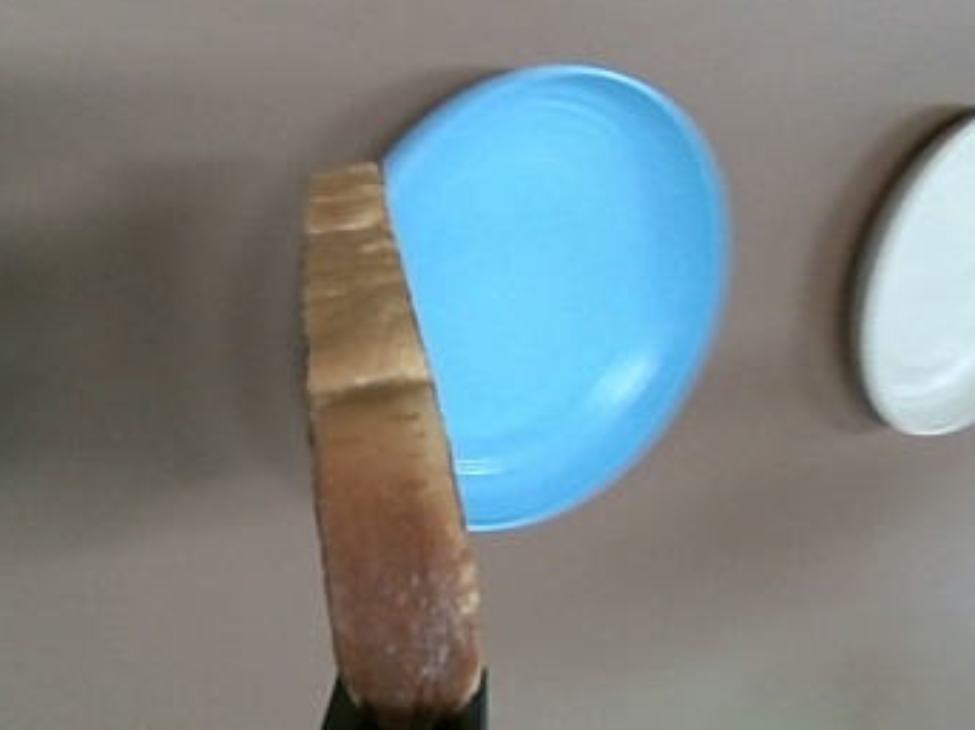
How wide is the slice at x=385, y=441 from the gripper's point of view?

Approximately 1.8 centimeters

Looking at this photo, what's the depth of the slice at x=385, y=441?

Approximately 14.6 centimeters

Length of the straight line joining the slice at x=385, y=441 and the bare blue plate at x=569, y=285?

Approximately 34.7 centimeters

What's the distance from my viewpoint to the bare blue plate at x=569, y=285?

Approximately 48.7 centimeters

